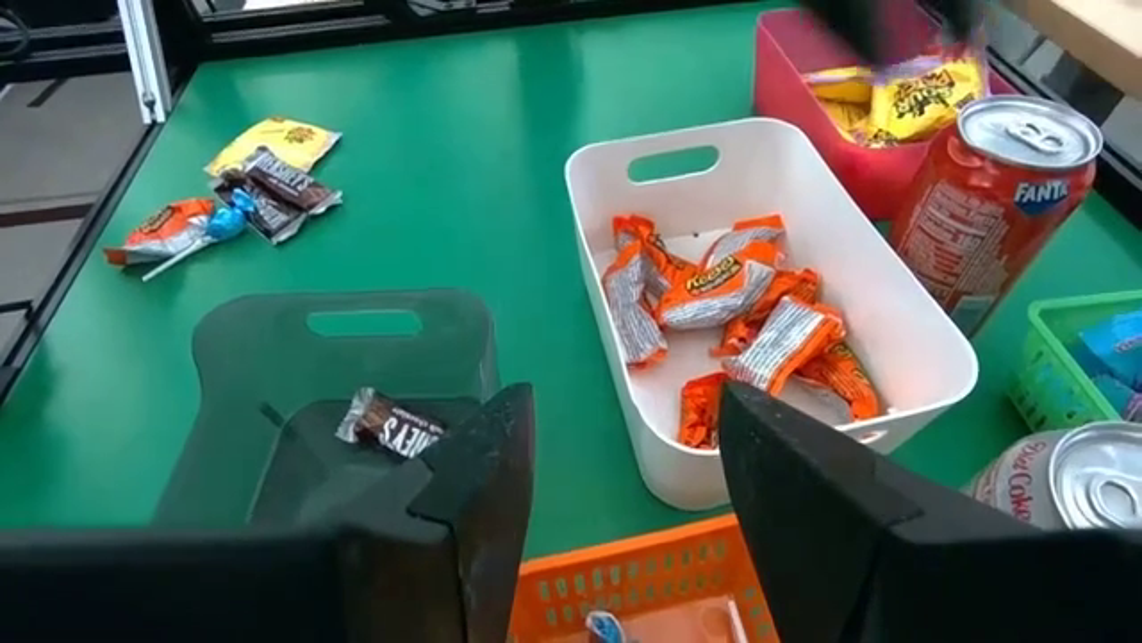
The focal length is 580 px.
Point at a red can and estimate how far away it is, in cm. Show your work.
Location: (991, 179)
Opposite edges: (928, 147), (1046, 242)
Span in pixels = √((1046 − 928)² + (242 − 147)²) = 151 px
True span ≈ 6.6 cm
Depth = focal length × true span ÷ span in pixels = 580 × 6.6 ÷ 151 = 25.4 cm
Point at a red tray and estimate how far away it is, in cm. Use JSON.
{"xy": [805, 99], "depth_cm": 37.9}
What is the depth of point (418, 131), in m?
0.494
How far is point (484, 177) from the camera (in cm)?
44.9
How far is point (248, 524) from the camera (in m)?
0.282
